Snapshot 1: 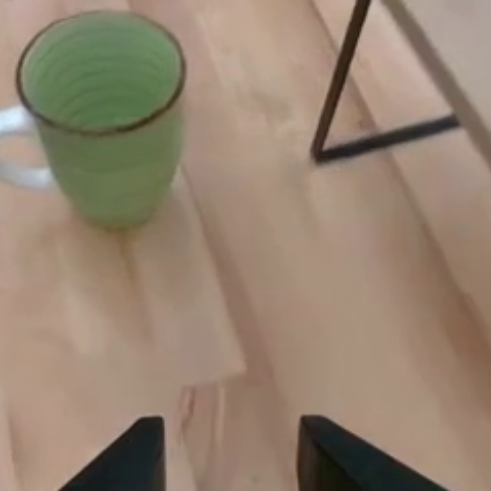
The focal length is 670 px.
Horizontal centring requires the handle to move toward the right.
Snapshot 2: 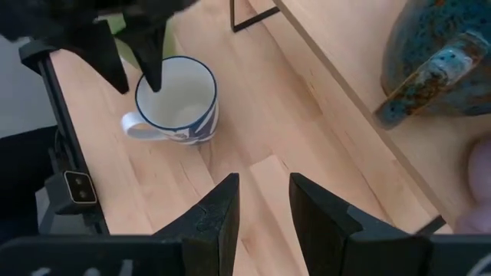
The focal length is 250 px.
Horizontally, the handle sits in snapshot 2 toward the right.
